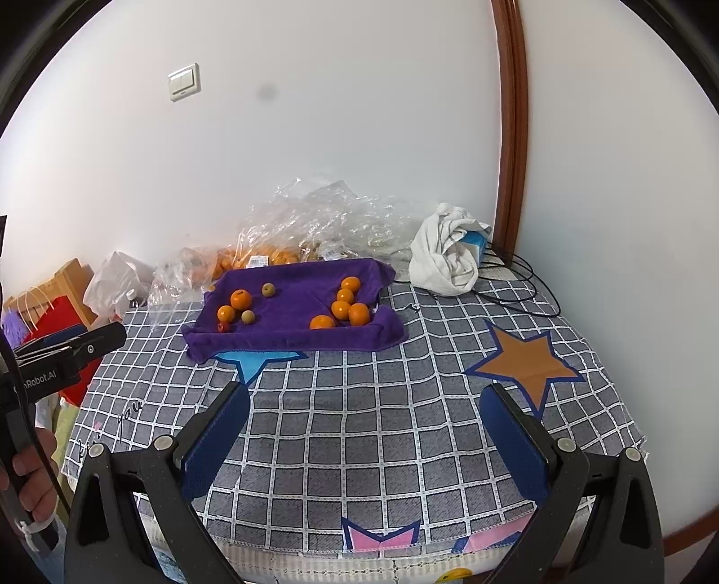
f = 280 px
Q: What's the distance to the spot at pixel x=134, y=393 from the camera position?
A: Roughly 33.3 cm from the viewpoint.
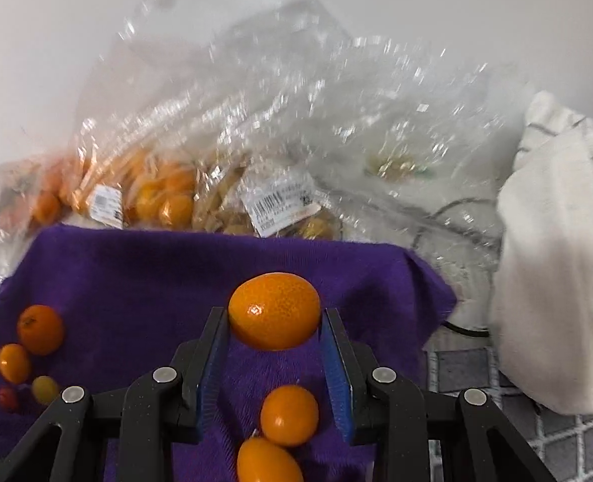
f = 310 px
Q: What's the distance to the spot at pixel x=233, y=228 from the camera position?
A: Roughly 22.9 cm from the viewpoint.
